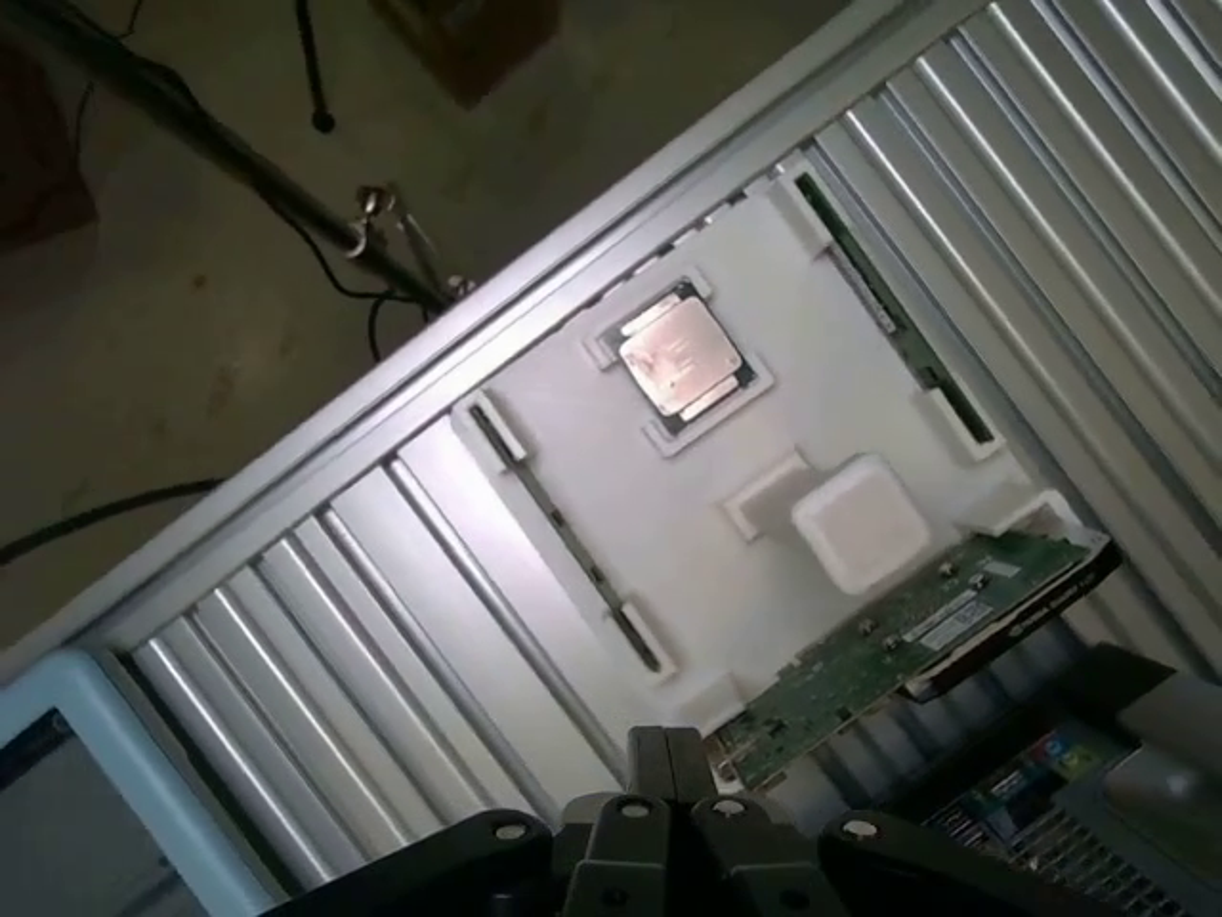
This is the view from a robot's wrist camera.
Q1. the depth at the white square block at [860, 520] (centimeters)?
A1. 19.1

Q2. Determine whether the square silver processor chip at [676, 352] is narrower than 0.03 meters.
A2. nope

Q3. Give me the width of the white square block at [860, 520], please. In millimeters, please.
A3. 27

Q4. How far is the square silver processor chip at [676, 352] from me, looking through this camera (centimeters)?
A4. 32.1

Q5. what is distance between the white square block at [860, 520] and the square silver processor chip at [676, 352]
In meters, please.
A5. 0.149

